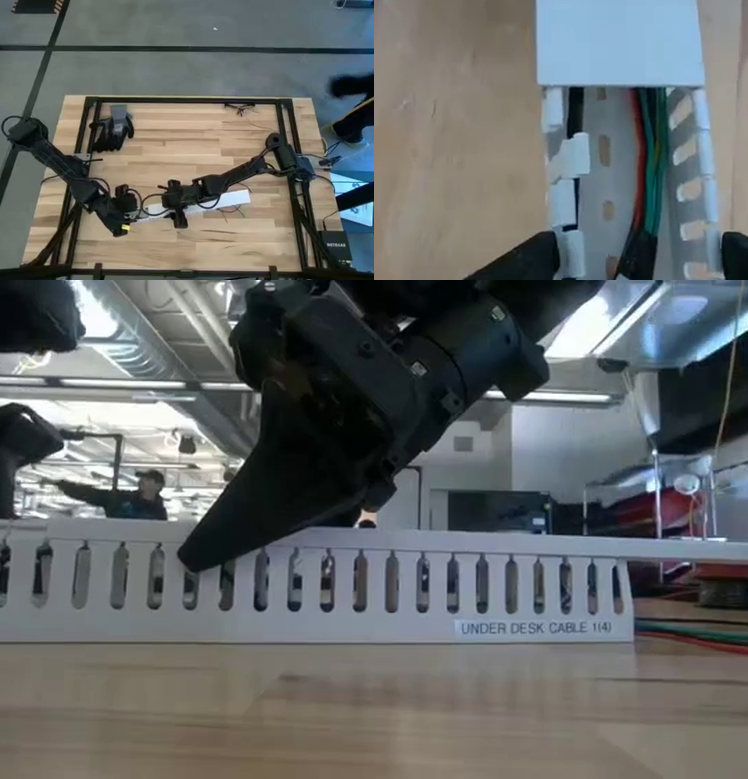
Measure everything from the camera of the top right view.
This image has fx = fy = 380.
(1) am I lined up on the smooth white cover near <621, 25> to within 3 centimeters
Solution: no
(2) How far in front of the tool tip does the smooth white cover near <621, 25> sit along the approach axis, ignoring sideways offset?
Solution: 19 millimeters from the fingertips.
